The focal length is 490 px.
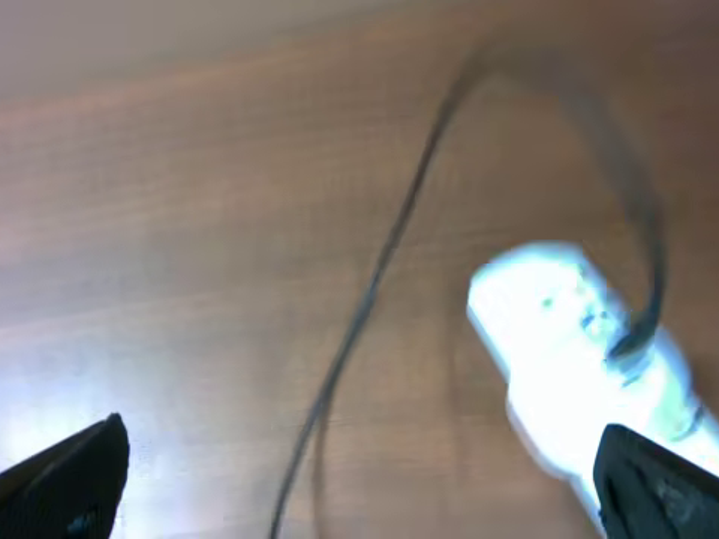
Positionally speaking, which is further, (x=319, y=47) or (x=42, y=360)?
(x=319, y=47)

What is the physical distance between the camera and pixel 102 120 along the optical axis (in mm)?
415

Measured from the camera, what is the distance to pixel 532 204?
1.013 feet

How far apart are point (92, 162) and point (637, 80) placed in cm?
42.2

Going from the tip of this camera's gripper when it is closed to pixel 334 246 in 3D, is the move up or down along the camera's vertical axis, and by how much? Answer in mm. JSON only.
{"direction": "up", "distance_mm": 50}

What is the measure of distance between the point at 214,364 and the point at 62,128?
28.0 cm

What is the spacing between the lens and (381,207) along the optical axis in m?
0.33

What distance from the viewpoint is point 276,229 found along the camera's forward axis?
331 mm

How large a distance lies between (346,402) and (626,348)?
0.466 feet

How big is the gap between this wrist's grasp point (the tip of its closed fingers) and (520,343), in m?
0.16

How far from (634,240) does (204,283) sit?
0.27 metres

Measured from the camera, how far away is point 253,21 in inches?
16.52

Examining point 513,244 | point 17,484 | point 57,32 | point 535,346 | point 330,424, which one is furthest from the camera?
point 57,32

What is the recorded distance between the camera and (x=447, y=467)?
0.24 meters

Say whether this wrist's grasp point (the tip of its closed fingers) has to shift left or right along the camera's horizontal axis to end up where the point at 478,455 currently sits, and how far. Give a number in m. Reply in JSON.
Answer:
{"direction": "right", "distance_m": 0.060}

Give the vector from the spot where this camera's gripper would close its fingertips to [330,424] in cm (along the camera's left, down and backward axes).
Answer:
(1.6, 5.0, -16.9)

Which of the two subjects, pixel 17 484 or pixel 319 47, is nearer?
pixel 17 484

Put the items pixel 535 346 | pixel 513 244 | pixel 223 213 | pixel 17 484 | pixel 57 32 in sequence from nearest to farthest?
1. pixel 17 484
2. pixel 535 346
3. pixel 513 244
4. pixel 223 213
5. pixel 57 32

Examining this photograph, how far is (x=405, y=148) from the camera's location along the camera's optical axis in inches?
13.65

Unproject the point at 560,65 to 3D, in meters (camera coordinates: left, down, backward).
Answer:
(-0.152, -0.154, -0.362)

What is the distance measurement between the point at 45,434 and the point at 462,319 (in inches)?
10.05

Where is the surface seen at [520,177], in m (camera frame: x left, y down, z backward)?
(-0.107, -0.061, -0.320)

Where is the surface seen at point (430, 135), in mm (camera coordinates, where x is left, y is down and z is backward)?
(-51, -97, -349)

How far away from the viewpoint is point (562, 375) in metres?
0.21

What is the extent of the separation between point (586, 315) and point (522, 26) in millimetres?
262

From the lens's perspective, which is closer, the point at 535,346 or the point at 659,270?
the point at 535,346

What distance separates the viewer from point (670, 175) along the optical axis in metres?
0.30
